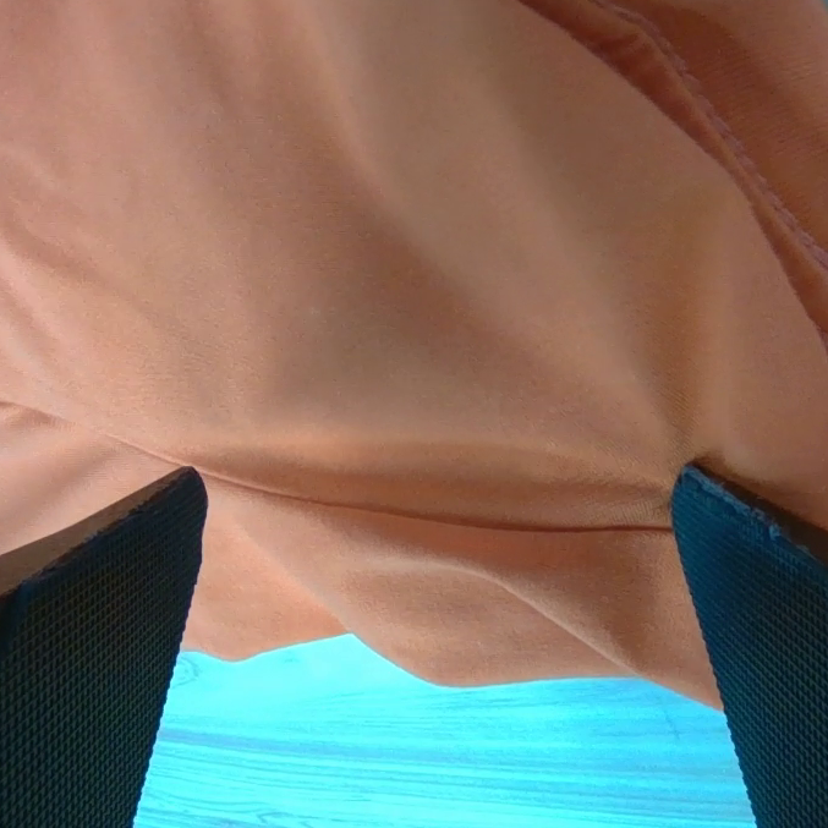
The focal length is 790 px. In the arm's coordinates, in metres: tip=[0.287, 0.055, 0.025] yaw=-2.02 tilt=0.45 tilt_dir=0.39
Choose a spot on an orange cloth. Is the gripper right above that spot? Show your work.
Orange cloth: at (434, 236)
Where the gripper would land: (456, 457)
Gap right in the image ≈ -0.005 m
Gap up in the image ≈ 0.044 m
Image right, in the arm's axes = (cos(yaw), sin(yaw)) = (cos(-2.02), sin(-2.02)) = (-0.434, -0.901)
Image up, in the arm's axes = (-sin(yaw), cos(yaw)) = (0.901, -0.434)
Move = gap right * image right + gap up * image up = -0.005 * (-0.434, -0.901) + 0.044 * (0.901, -0.434) = (0.042, -0.015) m
Target = tip + move = (0.287, 0.055) + (0.042, -0.015) = (0.329, 0.040) m
Length of the move = sqrt(0.042^2 + (-0.015)^2) = 0.045 m
Lined up (within 0.02 m)? 0.045 >= 0.02, so no
